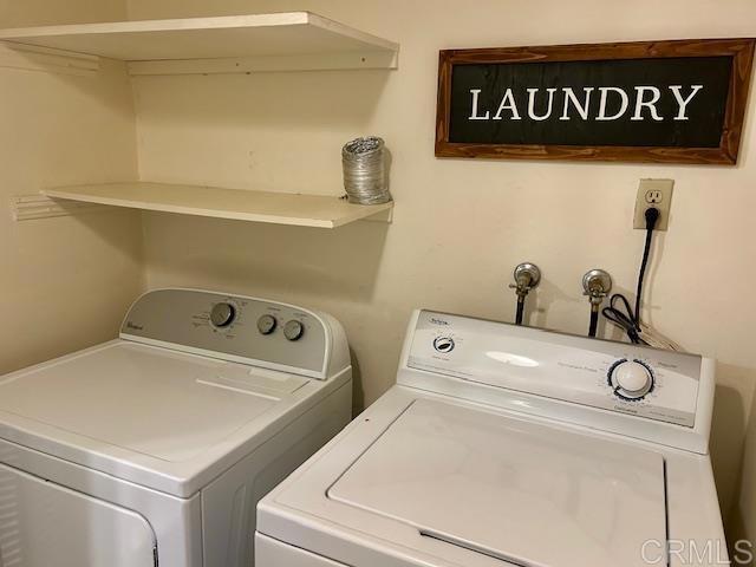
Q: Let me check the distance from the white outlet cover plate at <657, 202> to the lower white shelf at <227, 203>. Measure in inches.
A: Approx. 39.6 in
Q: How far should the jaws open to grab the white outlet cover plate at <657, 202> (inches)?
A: Approx. 3.1 in
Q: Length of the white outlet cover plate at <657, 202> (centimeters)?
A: Approx. 11.6 cm
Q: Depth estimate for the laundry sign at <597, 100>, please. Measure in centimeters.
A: Approx. 184.0 cm
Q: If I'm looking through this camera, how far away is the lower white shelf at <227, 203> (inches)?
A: Approx. 79.8 in
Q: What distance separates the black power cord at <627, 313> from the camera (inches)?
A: Approx. 75.2 in
